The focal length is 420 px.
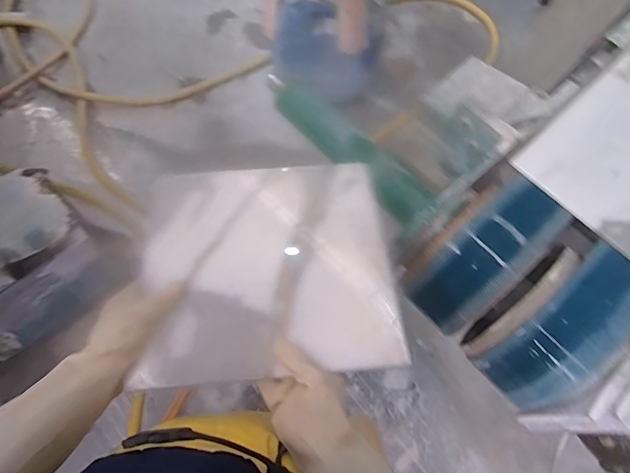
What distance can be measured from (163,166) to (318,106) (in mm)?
965

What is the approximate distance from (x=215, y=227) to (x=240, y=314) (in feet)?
0.439

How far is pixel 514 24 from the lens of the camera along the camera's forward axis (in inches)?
67.16

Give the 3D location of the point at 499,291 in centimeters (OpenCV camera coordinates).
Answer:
(28.9, 8.6, 65.9)

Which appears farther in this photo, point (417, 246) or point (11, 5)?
point (11, 5)

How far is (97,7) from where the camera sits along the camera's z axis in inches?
71.36

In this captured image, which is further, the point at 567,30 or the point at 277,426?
the point at 567,30

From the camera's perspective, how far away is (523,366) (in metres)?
0.659

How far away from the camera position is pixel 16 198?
1.096 metres

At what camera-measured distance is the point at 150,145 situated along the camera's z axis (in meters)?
1.631

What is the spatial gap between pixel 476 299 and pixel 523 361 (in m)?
0.115

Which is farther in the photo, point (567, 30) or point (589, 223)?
point (567, 30)

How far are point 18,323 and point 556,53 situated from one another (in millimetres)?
1697

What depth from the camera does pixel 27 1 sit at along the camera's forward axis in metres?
1.815

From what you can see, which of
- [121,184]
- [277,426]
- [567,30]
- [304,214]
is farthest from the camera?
[121,184]

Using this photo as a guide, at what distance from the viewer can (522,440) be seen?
1.207 m

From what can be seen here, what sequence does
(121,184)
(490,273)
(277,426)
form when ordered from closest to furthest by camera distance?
(277,426) → (490,273) → (121,184)

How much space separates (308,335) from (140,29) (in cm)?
181.4

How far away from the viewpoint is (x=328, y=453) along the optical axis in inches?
15.92

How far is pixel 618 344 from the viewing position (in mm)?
614

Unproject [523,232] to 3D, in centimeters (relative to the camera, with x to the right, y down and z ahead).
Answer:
(34.1, -0.6, 68.5)

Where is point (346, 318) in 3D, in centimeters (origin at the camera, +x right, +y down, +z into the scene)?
(3.7, 9.5, 49.0)
